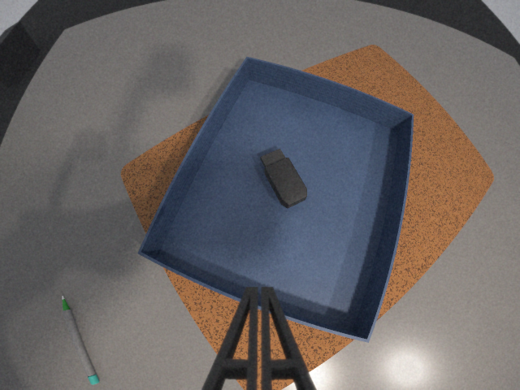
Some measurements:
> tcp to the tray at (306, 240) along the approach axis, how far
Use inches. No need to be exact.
5 in ahead.
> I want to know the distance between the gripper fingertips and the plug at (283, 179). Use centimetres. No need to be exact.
It's 15 cm.
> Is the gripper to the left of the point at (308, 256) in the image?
Yes
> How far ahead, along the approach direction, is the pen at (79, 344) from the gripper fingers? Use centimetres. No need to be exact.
Approximately 4 cm.
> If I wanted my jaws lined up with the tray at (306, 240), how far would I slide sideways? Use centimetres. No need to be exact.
Close to 4 cm right.
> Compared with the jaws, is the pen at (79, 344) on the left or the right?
Left, as far as I can tell.
